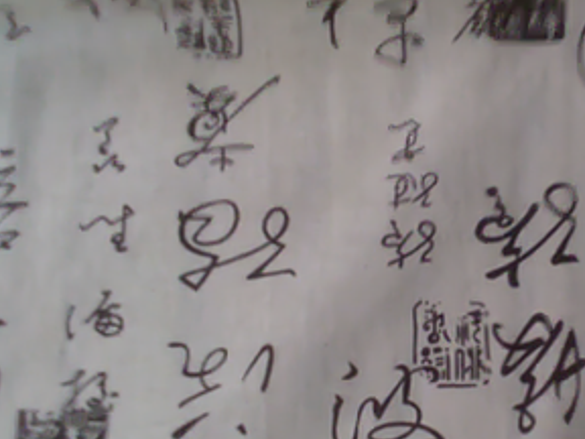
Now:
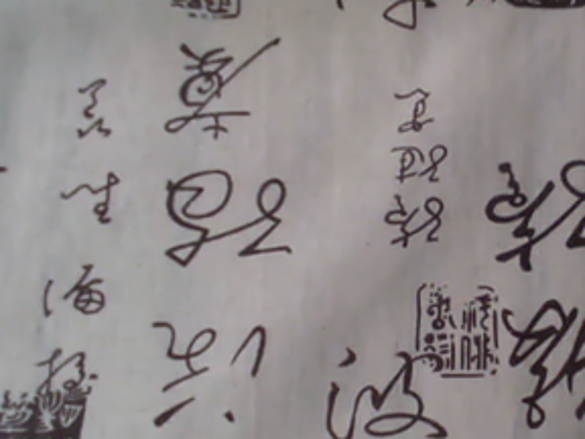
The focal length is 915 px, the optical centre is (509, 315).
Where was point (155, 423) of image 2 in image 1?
[172, 437]
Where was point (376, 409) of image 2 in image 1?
[378, 419]
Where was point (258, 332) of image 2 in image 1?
[267, 350]
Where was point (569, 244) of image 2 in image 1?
[554, 261]
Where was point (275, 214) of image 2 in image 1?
[279, 240]
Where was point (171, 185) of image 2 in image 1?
[182, 215]
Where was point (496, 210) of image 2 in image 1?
[485, 231]
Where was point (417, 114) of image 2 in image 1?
[409, 144]
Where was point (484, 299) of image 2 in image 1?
[475, 314]
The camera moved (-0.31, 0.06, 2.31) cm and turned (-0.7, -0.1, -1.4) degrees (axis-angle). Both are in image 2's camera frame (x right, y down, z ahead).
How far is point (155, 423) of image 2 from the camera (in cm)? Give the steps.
Match in image 1: (172, 437)
Lens distortion: small
Without the rotation = (172, 437) rotated by (0.7, 0.1, 1.4) degrees = (172, 417)
Shift in x = 172 − 155 = 17 px
Pixels from centre = 172 − 509 = -337 px
Depth = (focal length × move right − pixels from centre × move ahead) ÷ shift = (915 × (-0.31) − (-337) × 2.31) ÷ 17 = (-283.65 − (-778.47)) ÷ 17 = 494.82 ÷ 17 = 29.1 cm
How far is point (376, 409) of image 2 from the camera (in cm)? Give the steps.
Match in image 1: (378, 419)
Lens distortion: small
Without the rotation = (378, 419) rotated by (0.7, 0.1, 1.4) degrees = (377, 404)
Shift in y = 404 − 409 = -5 px, too small to triangulate
Depth ≈ 30.0 cm
